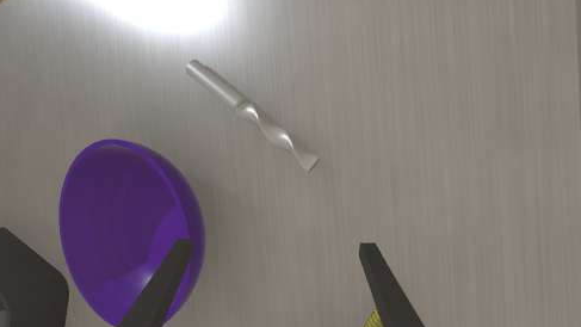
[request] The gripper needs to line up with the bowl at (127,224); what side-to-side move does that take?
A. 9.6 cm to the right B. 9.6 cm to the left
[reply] B
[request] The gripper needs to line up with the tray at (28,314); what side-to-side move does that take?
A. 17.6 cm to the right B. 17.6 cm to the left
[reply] B
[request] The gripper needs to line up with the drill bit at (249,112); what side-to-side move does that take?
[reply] 1.4 cm to the left
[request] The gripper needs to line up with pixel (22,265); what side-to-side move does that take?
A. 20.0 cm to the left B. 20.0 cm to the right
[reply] A
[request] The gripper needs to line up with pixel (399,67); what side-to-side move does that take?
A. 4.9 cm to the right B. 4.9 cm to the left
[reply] A
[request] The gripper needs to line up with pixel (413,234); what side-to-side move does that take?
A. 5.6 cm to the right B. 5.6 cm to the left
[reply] A
